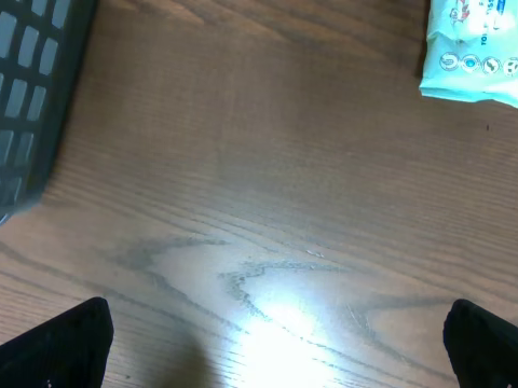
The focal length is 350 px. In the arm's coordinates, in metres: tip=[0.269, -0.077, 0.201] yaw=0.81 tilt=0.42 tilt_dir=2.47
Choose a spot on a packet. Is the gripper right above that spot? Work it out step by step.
Packet: at (478, 32)
Spot straight below the gripper: (282, 224)
Offset right in the image ≈ 0.144 m
Offset up in the image ≈ 0.149 m
Image right, in the arm's axes = (cos(yaw), sin(yaw)) = (cos(0.81), sin(0.81)) = (0.689, 0.724)
Image up, in the arm's axes = (-sin(yaw), cos(yaw)) = (-0.724, 0.689)
Move = offset right × image right + offset up × image up = 0.144 × (0.689, 0.724) + 0.149 × (-0.724, 0.689) = (-0.009, 0.207) m
New position = tip + move = (0.269, -0.077) + (-0.009, 0.207) = (0.260, 0.130) m
Length of the move = √((-0.009)² + 0.207²) = 0.207 m
Lined up (within 0.02 m)? 0.207 ≥ 0.02, so no
